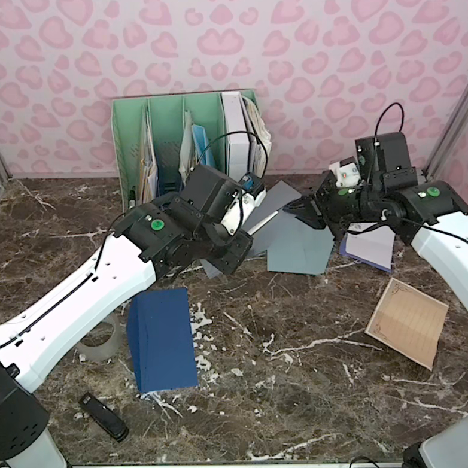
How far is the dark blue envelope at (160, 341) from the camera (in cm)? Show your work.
True span ~ 12.7 cm
Edge pixels: (130, 345), (191, 337)
Span in pixels = sqrt((191 - 130)**2 + (345 - 337)**2) = 62 px
Focal length ~ 450 px
Distance from the camera = focal length * true span / span in pixels = 450 * 12.7 / 62 = 92.2 cm
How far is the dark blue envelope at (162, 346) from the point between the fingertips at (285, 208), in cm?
38.6
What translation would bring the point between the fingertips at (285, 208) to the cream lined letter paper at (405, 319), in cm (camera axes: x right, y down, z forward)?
28.9, 23.5, 16.5
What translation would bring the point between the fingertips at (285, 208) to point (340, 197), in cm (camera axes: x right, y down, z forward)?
6.1, -1.7, -11.0
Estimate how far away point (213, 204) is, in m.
0.569
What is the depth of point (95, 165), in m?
1.254
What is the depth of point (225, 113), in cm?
99.0
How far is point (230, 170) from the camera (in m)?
0.987
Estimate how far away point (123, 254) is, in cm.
50.3
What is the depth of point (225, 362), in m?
0.899
